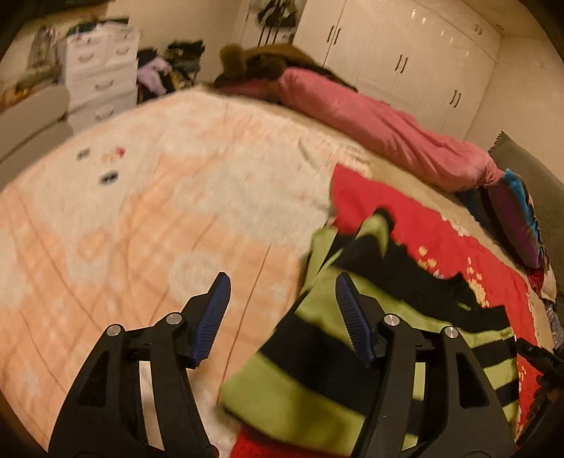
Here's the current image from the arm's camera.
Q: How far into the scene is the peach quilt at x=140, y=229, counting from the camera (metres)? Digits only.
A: 0.21
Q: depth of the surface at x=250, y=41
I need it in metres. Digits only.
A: 2.20
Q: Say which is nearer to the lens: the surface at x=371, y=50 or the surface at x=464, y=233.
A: surface at x=464, y=233
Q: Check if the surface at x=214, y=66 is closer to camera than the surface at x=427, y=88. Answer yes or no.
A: no
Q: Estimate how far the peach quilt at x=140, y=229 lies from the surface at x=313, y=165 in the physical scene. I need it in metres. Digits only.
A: 0.34
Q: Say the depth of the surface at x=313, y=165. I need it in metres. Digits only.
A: 0.43
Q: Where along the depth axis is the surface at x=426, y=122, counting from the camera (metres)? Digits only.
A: 1.98
